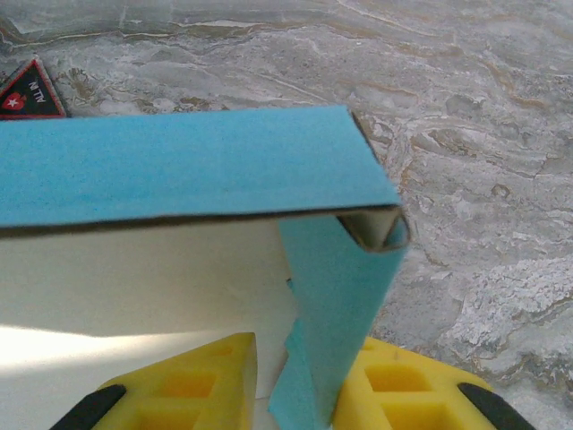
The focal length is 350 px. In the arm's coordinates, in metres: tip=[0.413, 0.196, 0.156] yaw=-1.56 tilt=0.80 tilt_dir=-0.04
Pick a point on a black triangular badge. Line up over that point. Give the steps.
Black triangular badge: at (29, 98)
Going straight down, the gripper lands at: (281, 348)
Error right in the image ≈ -0.184 m
Error up in the image ≈ 0.175 m
Image right, in the arm's axes = (cos(yaw), sin(yaw)) = (cos(-1.56), sin(-1.56)) = (0.011, -1.000)
Image up, in the arm's axes = (-sin(yaw), cos(yaw)) = (1.000, 0.011)
Move = error right × image right + error up × image up = -0.184 × (0.011, -1.000) + 0.175 × (1.000, 0.011) = (0.173, 0.186) m
Goal = tip + move = (0.413, 0.196) + (0.173, 0.186) = (0.586, 0.382) m
Length of the move = √(0.173² + 0.186²) = 0.254 m
Lined up before the move (within 0.02 m)? 0.254 ≥ 0.02, so no
